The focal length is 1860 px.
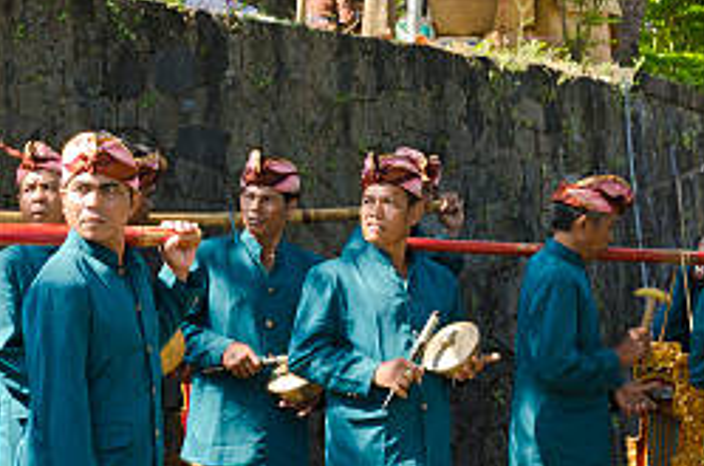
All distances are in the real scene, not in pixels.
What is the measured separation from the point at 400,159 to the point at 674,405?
169 centimetres

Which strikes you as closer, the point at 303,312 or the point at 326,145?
the point at 303,312

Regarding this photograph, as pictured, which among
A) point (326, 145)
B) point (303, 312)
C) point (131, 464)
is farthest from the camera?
point (326, 145)

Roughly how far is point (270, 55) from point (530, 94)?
9.79 feet

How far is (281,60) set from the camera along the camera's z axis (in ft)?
33.9

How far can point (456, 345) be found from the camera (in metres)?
6.61

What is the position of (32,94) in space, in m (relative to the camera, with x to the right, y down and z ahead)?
(-1.50, -0.65, 8.70)

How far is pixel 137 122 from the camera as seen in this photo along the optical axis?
365 inches

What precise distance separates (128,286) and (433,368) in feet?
5.11

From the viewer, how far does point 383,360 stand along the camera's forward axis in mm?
6783

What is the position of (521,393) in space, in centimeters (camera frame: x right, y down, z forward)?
(68, 64, 744)

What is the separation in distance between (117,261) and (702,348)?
2970mm

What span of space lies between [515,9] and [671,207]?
8.44ft

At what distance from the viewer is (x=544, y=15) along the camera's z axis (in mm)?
16547

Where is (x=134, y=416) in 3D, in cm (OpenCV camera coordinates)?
(-63, 53, 534)

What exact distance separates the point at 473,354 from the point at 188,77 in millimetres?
3439

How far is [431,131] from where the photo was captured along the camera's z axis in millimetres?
11686

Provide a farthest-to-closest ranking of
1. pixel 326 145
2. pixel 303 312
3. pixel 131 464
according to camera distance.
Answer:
pixel 326 145 → pixel 303 312 → pixel 131 464

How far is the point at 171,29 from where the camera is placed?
9498 mm

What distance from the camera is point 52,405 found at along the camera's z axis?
16.9 ft

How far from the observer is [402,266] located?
22.9 ft

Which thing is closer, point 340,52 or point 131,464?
point 131,464

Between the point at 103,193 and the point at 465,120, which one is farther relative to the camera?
the point at 465,120
